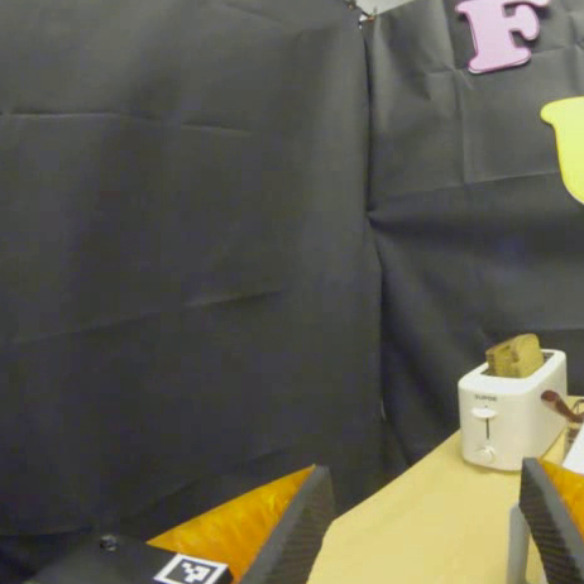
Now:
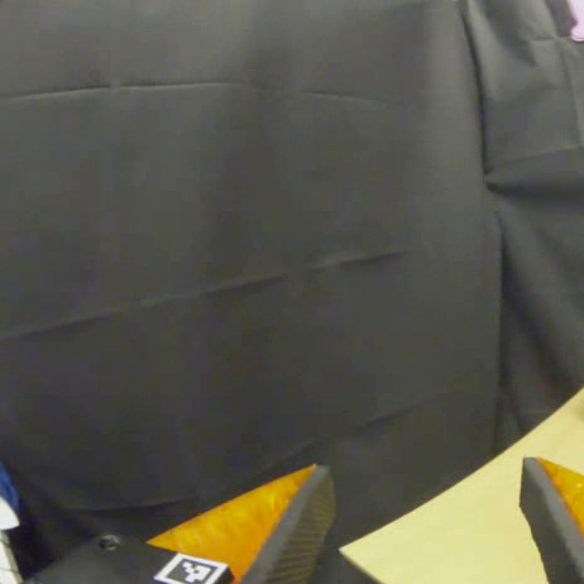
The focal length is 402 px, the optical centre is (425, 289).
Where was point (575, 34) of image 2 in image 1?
[473, 66]
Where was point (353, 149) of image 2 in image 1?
[229, 184]
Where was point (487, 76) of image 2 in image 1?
[379, 108]
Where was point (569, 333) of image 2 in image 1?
[447, 372]
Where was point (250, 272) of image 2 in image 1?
[121, 310]
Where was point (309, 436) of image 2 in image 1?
[191, 473]
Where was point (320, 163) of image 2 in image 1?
[194, 199]
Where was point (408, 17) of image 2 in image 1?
[310, 44]
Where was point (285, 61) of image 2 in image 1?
[172, 90]
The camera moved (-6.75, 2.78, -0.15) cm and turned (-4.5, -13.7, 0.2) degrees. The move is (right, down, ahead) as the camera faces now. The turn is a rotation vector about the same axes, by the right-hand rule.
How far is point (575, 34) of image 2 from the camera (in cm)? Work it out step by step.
Match in image 1: (473, 66)
Lens distortion: too large to triangulate
Depth ≈ 85.7 cm
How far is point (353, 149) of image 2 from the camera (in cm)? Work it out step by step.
Match in image 1: (229, 184)
Lens distortion: too large to triangulate
Depth ≈ 76.4 cm
